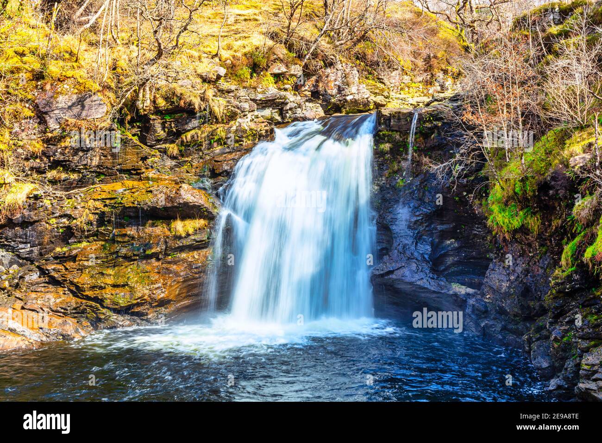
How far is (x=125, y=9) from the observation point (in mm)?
18156

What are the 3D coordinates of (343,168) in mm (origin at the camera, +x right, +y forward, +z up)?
(1342, 13266, 1665)

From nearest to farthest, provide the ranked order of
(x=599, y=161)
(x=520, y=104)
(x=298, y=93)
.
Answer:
(x=599, y=161), (x=520, y=104), (x=298, y=93)

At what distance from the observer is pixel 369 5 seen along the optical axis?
62.1 ft

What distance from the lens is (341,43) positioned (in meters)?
18.8

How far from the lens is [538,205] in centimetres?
949

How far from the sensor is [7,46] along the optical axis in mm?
13289

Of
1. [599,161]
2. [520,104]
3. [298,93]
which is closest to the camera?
[599,161]

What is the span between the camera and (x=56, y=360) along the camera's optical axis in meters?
9.38

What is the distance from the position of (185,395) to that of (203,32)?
53.7 feet

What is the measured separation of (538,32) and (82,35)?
15.2 meters

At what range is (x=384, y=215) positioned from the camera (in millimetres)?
12711

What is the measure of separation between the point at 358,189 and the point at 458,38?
11.5 metres

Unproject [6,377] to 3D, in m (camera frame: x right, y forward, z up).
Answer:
(-5.86, 8.33, -3.11)

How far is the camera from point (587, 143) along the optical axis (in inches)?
344

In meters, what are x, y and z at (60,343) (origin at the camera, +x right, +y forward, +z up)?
(-6.03, 10.50, -3.06)

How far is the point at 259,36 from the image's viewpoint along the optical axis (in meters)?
18.4

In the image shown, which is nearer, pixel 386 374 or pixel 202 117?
pixel 386 374

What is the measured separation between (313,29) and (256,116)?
7.08 meters

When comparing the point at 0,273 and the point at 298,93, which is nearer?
the point at 0,273

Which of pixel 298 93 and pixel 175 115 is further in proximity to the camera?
pixel 298 93

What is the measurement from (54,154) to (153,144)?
9.60 ft

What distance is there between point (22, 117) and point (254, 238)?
7938 mm
